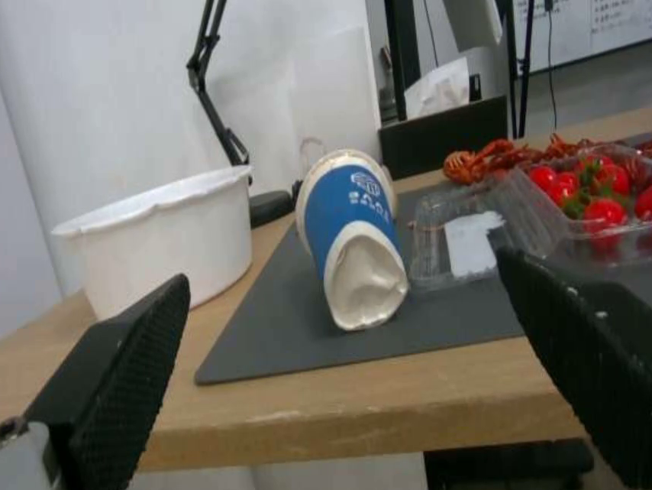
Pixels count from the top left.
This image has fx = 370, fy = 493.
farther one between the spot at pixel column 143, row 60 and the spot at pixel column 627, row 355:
The spot at pixel column 143, row 60
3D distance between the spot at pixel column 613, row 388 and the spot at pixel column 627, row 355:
0.7 centimetres
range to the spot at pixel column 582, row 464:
104.7 centimetres
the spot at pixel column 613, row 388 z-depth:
7.6 centimetres
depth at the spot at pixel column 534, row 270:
10.0 centimetres
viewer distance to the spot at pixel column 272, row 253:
50.5 centimetres
